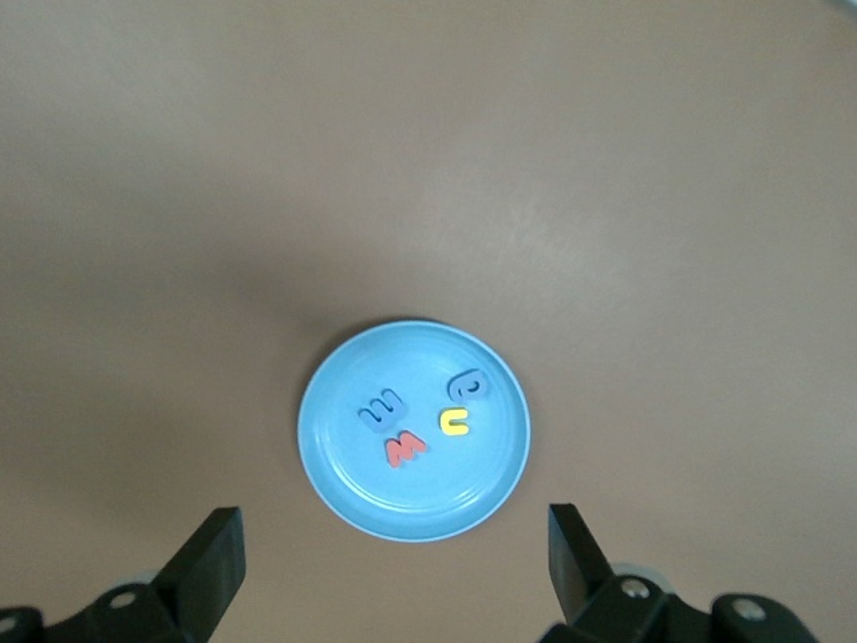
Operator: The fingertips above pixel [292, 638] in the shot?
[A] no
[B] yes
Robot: [B] yes
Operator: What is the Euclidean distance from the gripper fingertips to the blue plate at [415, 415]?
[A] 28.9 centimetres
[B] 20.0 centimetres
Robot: [A] 28.9 centimetres
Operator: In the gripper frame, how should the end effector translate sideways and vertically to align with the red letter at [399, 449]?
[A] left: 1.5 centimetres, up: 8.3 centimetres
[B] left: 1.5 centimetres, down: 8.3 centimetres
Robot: [B] left: 1.5 centimetres, down: 8.3 centimetres
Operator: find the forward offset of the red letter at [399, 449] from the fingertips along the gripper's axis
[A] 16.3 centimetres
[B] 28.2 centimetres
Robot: [B] 28.2 centimetres
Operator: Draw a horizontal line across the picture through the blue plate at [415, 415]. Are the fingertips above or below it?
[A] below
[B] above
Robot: [A] below
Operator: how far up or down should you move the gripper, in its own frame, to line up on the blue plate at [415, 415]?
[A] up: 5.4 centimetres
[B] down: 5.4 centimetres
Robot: [B] down: 5.4 centimetres
